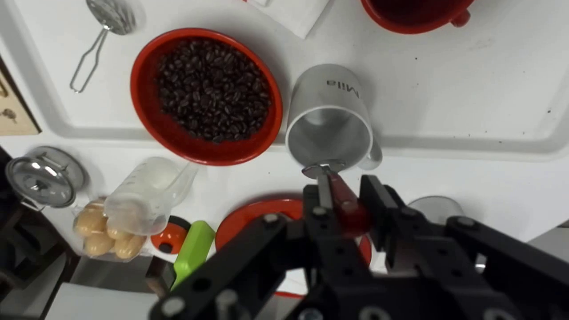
3D distance between the spoon @ (x=346, y=194) and the grey mug @ (x=327, y=91) = 16.1 cm.
the point at (x=137, y=286) camera range = 131.8 cm.
point-to-point distance the point at (x=74, y=189)–the point at (x=66, y=236) = 87.8 cm.
the grey mug @ (x=327, y=91) depth estimate = 30.1 cm.
